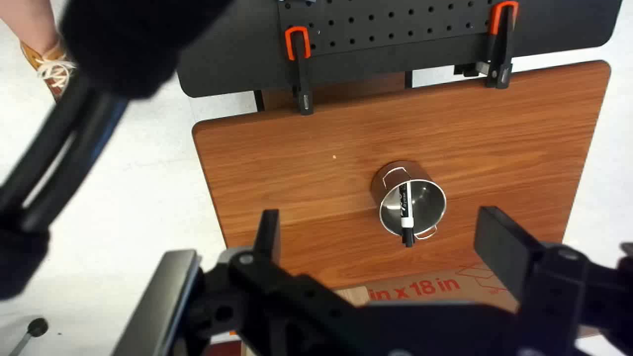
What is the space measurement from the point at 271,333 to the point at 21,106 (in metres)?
1.555

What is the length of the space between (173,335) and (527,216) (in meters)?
0.700

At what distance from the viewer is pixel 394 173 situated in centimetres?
53.9

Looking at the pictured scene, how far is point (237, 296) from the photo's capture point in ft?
0.355

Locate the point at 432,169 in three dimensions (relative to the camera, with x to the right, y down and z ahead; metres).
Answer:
(0.184, -0.016, 0.581)

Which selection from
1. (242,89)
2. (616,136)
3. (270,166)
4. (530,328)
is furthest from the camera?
(616,136)

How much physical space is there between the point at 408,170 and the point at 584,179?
1520mm

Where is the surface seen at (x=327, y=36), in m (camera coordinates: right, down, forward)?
(0.013, -0.186, 0.471)

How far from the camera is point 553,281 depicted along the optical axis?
0.100 m

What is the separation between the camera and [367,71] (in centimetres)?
50.3

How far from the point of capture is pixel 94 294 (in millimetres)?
1751

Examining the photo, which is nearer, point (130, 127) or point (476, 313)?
point (476, 313)

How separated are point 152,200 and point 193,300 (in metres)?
1.572

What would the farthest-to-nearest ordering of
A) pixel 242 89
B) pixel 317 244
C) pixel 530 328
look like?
1. pixel 317 244
2. pixel 242 89
3. pixel 530 328

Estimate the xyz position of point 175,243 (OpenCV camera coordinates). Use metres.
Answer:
(-0.643, 0.290, 1.643)

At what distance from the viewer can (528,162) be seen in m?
0.593

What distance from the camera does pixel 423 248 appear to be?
0.664 metres

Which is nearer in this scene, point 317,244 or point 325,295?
point 325,295

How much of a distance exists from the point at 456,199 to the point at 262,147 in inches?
13.24

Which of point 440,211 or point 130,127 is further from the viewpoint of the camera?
point 130,127

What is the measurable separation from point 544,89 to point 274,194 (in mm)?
433

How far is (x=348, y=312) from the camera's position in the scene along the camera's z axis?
86mm

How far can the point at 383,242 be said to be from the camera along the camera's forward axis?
2.128 ft
